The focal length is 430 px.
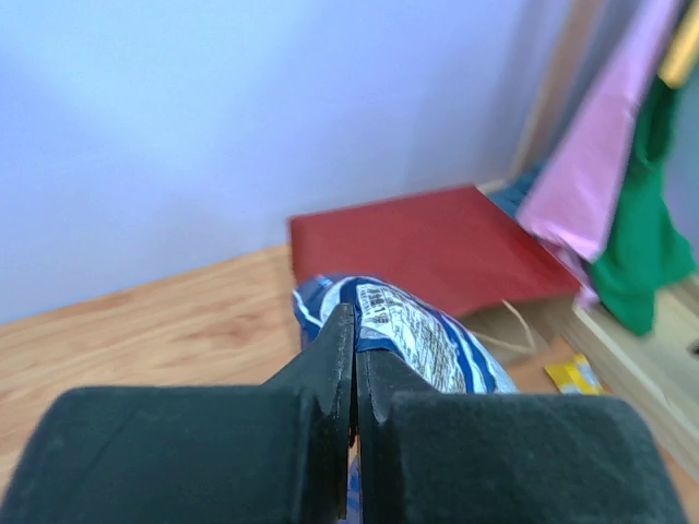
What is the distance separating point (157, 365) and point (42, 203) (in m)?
0.259

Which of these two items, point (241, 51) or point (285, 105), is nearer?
point (241, 51)

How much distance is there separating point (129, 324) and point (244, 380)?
20.7 cm

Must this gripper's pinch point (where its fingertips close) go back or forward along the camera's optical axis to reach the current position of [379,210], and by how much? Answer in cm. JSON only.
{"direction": "forward", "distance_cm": 46.4}

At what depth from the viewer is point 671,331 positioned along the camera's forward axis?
65.5 centimetres

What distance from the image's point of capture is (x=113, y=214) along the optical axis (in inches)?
23.36

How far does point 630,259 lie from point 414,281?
0.358 meters

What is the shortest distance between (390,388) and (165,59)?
53.6 centimetres

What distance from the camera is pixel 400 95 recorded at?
660mm

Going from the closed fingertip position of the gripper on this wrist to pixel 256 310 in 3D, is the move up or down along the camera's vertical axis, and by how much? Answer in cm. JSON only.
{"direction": "down", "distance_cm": 5.1}

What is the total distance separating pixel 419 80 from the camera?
0.654 meters

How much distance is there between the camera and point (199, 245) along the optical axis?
69.3cm

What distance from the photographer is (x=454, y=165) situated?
32.25 inches

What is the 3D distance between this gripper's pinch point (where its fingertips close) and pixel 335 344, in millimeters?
43

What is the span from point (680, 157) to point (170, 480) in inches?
32.92

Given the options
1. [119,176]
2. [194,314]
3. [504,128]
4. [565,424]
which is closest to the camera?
[565,424]

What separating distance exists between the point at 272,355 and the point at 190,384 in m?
0.116

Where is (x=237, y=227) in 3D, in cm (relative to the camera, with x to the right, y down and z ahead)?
(-19.6, -6.3, 70.3)

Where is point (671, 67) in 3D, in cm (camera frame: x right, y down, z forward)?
(28.0, -17.7, 37.5)

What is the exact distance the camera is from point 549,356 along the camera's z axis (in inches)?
24.67

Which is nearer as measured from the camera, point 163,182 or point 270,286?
point 163,182

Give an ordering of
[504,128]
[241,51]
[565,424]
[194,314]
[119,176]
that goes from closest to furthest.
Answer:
[565,424]
[241,51]
[119,176]
[194,314]
[504,128]

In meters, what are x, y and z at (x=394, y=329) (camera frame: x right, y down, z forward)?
(0.011, 0.019, 0.126)

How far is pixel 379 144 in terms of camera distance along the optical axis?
709 mm

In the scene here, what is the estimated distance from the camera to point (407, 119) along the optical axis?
69.7 centimetres

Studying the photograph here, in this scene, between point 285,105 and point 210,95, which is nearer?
point 210,95

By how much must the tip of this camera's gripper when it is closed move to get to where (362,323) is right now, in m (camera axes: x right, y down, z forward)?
(0.002, -0.001, -0.023)
